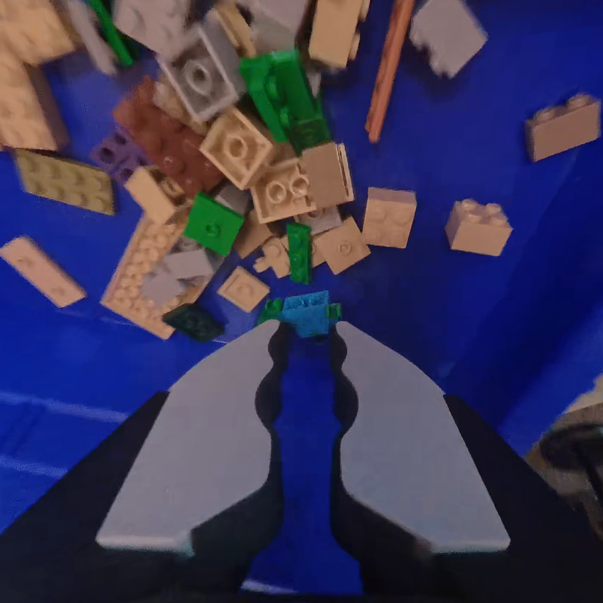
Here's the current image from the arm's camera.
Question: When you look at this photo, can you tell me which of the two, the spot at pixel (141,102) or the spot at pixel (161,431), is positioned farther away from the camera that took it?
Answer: The spot at pixel (141,102).

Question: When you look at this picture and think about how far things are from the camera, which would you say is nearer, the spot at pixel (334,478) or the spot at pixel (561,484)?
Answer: the spot at pixel (334,478)

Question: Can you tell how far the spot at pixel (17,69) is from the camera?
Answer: About 0.128m.

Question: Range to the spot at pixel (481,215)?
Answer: About 0.130m from the camera.

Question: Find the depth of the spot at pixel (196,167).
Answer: I'd say 0.133m.

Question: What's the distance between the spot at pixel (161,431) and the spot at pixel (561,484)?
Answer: My estimate is 1.758m.

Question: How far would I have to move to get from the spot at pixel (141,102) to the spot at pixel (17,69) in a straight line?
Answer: Around 0.037m, point to point.

